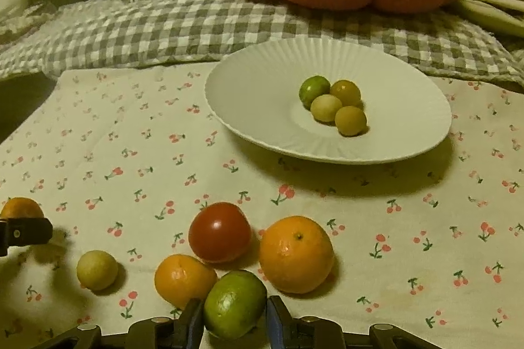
(1) If I drag the pale yellow fruit located at (97, 270) straight toward the large orange located at (297, 254), which way does it move in the image, right or left?
A: left B: right
Solution: B
(2) Which side edge, left or right, would the pale yellow fruit located at (97, 270) leave the frame through if it took the longest horizontal path out?
A: left B: right
Solution: B
